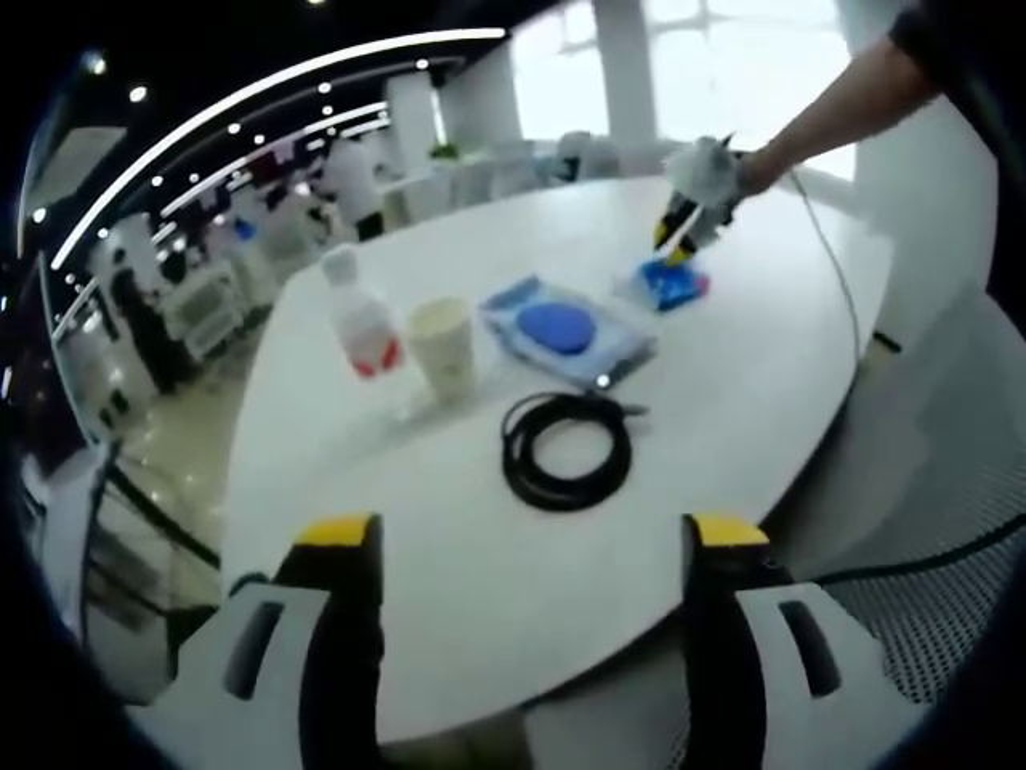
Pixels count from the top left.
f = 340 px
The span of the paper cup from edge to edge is 2 inches.
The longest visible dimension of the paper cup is 4 inches.
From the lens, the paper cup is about 11 inches away.
